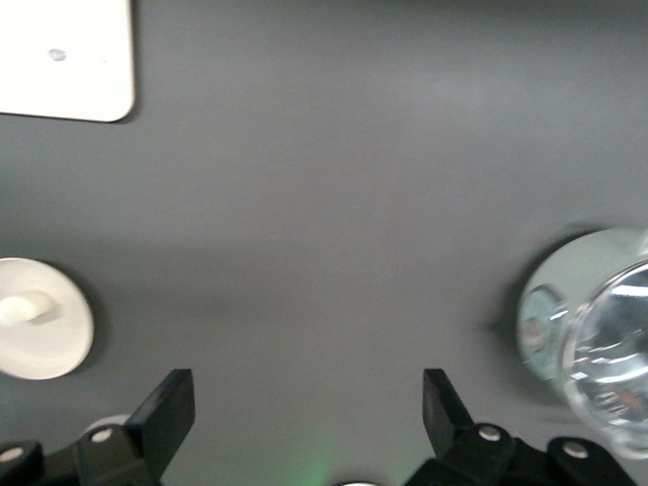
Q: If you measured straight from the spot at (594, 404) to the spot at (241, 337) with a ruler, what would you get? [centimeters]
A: 47.2 cm or so.
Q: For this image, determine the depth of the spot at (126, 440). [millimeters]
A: 108 mm.
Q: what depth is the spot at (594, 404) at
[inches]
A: 17.9 in or so.
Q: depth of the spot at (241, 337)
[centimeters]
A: It's roughly 60.4 cm from the lens.
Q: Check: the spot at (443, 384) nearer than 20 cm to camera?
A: yes
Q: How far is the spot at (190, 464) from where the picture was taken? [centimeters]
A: Somewhere near 66.3 cm.
